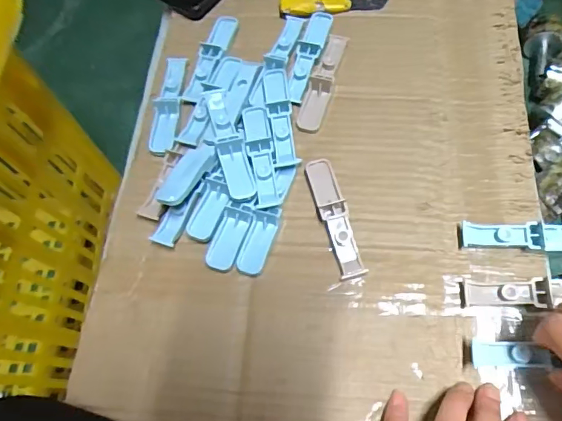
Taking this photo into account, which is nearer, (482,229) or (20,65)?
(482,229)

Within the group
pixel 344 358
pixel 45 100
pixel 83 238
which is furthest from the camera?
pixel 83 238

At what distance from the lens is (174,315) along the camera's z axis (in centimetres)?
33.3

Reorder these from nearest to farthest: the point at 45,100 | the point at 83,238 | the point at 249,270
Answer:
the point at 249,270 < the point at 45,100 < the point at 83,238

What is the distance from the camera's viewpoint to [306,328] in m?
0.314

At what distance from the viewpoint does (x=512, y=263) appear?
31.5 centimetres

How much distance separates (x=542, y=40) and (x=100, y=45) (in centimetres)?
77.9

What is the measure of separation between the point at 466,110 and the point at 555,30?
46.7cm

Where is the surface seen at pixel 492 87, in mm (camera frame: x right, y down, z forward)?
(186, -109, 376)

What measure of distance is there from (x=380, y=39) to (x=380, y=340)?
27.0cm

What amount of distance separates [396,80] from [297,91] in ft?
0.293

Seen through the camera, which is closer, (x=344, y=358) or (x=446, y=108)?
(x=344, y=358)

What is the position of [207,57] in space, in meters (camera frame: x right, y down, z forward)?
(-0.064, -0.138, 0.415)

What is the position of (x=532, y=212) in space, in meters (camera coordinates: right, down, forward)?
(0.198, 0.001, 0.330)

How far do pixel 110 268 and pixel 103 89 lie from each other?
57.1 centimetres

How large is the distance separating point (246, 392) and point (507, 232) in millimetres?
218

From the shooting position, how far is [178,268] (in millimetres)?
348

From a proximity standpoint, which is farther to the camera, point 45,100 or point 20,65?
point 45,100

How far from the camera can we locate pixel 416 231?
333 millimetres

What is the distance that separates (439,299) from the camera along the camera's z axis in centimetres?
31.0

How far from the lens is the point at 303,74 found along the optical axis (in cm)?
39.5

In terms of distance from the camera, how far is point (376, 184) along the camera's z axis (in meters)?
0.349

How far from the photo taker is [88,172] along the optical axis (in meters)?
0.508
